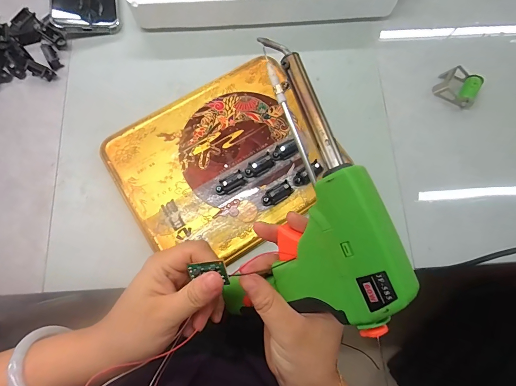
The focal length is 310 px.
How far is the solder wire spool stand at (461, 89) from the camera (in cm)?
38.8
